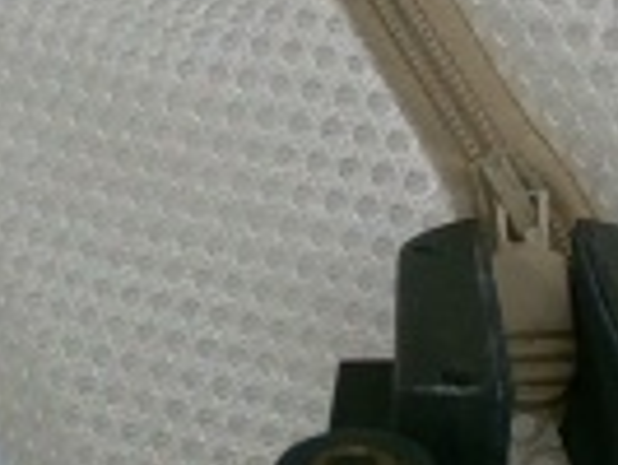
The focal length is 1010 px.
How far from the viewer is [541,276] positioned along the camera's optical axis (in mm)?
90

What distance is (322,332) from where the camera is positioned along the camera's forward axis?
9.9 cm

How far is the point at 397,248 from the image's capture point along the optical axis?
0.10m

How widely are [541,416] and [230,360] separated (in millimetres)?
31

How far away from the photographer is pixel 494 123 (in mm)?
97

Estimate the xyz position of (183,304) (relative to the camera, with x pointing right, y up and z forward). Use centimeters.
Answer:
(-1.2, -0.7, 10.4)

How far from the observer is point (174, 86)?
0.11 m

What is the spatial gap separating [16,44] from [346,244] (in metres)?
0.06

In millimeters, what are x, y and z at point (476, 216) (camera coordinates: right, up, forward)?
(16, 2, 95)

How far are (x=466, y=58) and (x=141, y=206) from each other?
0.04 meters

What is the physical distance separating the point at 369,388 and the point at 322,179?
0.03 metres

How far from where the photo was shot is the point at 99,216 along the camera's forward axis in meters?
0.11

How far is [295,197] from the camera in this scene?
0.10 metres

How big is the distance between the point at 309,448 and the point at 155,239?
0.135ft

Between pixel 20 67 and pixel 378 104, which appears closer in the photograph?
pixel 378 104

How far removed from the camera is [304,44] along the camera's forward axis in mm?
101

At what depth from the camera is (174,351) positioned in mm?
104

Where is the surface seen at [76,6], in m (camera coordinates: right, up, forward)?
(-0.026, 0.026, 0.121)

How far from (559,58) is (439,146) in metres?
0.01
